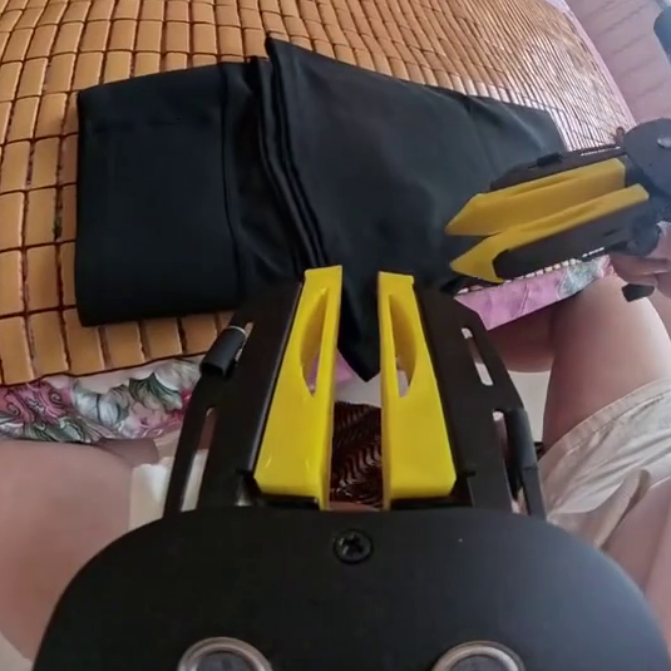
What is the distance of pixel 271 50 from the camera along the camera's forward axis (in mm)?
212

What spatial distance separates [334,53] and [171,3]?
0.523 feet

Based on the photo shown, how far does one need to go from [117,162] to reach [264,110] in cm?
10.0

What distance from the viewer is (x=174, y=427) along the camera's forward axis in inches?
8.91

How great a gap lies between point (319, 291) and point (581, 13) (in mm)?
2049

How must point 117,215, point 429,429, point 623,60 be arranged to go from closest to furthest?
1. point 429,429
2. point 117,215
3. point 623,60

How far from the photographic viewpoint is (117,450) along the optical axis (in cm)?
21.7

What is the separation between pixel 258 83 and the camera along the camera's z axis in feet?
0.65

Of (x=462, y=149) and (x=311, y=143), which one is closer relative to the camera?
(x=311, y=143)

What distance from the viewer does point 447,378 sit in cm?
8.3

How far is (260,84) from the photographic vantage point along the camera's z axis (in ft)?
0.65

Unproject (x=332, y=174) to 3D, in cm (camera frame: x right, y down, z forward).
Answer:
(-0.3, -10.9, 22.4)

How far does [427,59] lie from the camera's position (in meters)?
0.32

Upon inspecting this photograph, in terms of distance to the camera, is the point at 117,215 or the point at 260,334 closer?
the point at 260,334

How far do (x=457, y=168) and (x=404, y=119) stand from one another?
0.07m

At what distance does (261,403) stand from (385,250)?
0.607 ft

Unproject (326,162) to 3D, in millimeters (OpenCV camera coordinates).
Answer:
(-7, -118, 223)

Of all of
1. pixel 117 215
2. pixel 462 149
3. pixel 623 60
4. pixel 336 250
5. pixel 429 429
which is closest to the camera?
pixel 429 429

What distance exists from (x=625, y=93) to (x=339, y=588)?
1931 millimetres

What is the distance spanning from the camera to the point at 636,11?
2.341ft

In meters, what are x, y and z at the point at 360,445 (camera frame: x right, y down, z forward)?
(0.037, 0.171, 0.537)

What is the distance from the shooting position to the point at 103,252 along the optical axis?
0.16m
